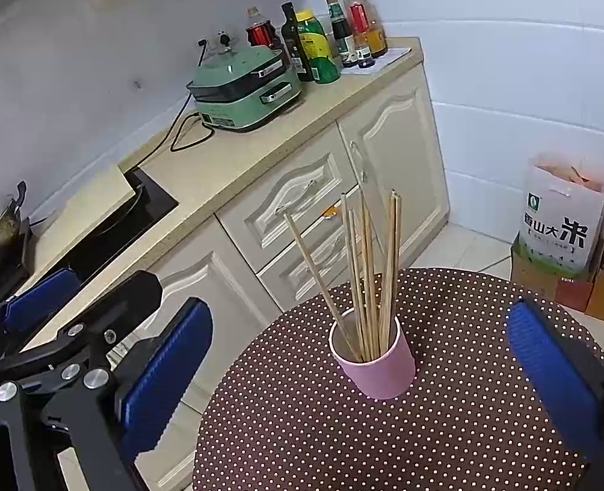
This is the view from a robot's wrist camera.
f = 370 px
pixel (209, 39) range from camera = 45 inches.
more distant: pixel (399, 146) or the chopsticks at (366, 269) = Pixel (399, 146).
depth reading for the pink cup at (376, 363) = 14 inches.
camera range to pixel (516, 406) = 14 inches.
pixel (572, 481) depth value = 10 inches.
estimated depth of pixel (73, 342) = 4 inches.
